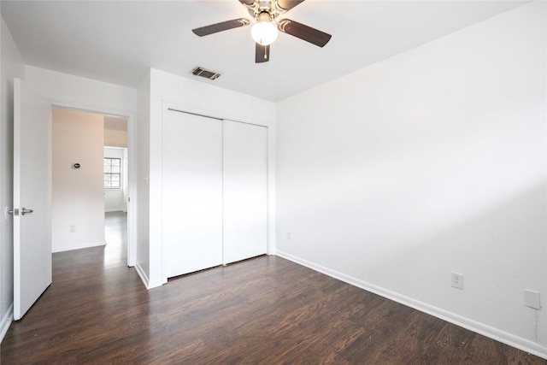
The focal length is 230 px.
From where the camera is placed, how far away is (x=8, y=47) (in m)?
1.99

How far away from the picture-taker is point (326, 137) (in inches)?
119

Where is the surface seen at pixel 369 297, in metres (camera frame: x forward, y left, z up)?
(2.44, -1.01, -1.20)

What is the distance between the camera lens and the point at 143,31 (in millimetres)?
1980

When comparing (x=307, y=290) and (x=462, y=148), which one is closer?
(x=462, y=148)

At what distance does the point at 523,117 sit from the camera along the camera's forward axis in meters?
1.71

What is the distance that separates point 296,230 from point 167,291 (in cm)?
180

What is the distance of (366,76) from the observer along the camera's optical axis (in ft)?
8.57

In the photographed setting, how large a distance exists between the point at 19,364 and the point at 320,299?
2288 mm

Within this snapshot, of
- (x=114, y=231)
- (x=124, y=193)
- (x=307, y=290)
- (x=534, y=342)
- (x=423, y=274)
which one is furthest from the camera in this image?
(x=124, y=193)

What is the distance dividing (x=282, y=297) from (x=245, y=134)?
226 cm

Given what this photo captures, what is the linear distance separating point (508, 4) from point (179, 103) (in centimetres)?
306

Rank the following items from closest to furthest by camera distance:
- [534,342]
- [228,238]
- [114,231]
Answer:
1. [534,342]
2. [228,238]
3. [114,231]

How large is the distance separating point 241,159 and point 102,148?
9.41ft

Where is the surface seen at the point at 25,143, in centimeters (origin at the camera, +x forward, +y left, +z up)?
(205, 219, 35)

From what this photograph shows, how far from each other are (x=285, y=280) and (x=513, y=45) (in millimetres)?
2958

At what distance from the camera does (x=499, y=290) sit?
5.91 ft

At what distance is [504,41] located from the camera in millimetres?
1784

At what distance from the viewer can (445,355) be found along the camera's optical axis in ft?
5.36

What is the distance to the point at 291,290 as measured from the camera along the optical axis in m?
2.57

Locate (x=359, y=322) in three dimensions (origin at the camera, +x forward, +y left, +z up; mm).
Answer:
(2002, -737, -1202)

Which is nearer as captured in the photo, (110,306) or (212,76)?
(110,306)

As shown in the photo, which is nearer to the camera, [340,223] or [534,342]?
[534,342]
